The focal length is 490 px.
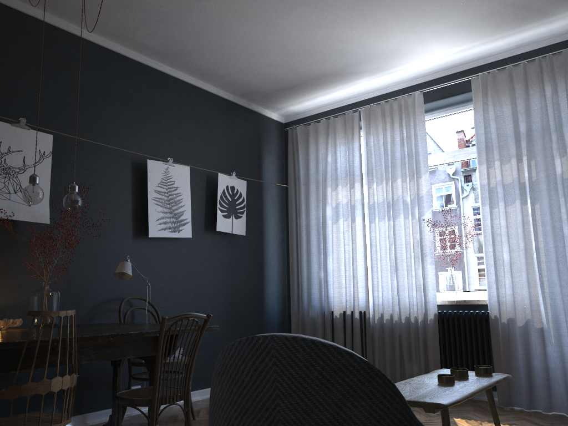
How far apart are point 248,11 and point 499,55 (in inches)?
90.2

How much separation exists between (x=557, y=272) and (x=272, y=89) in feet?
10.2

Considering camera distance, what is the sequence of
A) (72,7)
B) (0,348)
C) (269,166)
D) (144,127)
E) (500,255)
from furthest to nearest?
(269,166)
(144,127)
(500,255)
(72,7)
(0,348)

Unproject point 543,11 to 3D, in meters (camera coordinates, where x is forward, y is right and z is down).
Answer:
(3.74, 1.97, -1.59)

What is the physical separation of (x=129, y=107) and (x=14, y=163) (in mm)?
1170

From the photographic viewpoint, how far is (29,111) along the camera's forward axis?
3.50 metres

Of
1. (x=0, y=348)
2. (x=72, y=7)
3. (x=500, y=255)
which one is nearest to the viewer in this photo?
(x=0, y=348)

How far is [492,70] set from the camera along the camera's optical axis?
4226 mm

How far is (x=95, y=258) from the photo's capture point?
148 inches

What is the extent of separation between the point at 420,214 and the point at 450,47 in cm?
147

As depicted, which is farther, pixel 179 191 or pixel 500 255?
pixel 179 191

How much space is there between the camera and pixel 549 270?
12.4 feet

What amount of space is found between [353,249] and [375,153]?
968 millimetres

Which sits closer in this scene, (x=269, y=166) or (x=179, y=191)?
(x=179, y=191)

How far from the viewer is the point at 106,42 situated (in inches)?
159

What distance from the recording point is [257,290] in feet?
17.0

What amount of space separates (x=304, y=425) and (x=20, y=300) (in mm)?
2955

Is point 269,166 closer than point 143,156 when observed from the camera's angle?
No

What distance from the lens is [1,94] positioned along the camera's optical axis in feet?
11.0

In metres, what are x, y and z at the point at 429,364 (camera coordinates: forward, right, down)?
(4.26, 1.26, 1.24)

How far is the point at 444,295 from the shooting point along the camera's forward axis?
4.44 meters

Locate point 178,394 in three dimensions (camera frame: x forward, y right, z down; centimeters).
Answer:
(254, -54, 90)

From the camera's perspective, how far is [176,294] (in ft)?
14.2
